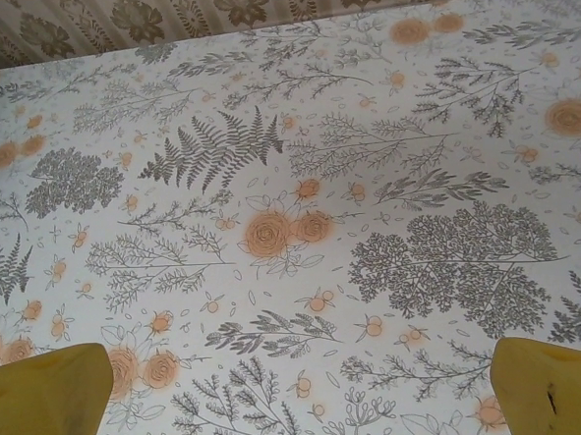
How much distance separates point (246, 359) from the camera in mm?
303

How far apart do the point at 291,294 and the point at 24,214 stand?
319 mm

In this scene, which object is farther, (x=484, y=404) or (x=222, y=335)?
(x=222, y=335)

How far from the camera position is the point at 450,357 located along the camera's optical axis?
0.887 feet

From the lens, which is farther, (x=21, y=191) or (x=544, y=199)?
(x=21, y=191)

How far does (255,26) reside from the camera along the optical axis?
1.593ft

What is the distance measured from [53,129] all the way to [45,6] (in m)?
0.157

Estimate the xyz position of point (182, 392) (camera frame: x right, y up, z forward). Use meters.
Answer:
(-0.085, -0.138, 0.304)

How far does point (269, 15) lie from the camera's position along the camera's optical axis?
47.1 centimetres

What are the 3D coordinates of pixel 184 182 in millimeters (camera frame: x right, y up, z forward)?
(-107, 36, 389)

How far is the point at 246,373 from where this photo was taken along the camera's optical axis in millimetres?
299

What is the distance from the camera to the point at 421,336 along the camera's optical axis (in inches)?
11.05

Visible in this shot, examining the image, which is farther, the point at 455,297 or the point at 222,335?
the point at 222,335

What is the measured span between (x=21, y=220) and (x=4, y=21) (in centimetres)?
28.4

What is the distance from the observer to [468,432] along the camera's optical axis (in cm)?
25.0

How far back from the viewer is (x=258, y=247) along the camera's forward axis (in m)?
0.340

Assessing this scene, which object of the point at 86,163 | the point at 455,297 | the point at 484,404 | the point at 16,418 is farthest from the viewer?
the point at 86,163

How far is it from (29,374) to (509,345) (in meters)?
0.102

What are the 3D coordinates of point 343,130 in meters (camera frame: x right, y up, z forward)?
(0.052, 0.085, 0.371)

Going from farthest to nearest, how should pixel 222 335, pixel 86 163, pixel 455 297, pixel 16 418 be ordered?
pixel 86 163, pixel 222 335, pixel 455 297, pixel 16 418

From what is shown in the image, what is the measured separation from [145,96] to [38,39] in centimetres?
21.2

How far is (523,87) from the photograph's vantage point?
34.5cm

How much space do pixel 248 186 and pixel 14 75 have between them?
0.421 m
